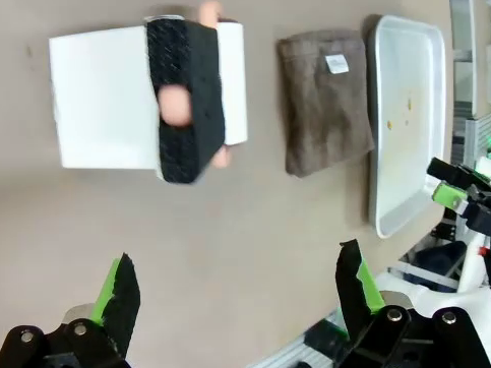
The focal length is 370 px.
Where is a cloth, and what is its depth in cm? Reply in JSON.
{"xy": [328, 125], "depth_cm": 45.0}
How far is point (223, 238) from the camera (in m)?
0.391
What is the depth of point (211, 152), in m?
0.209
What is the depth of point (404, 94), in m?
0.585
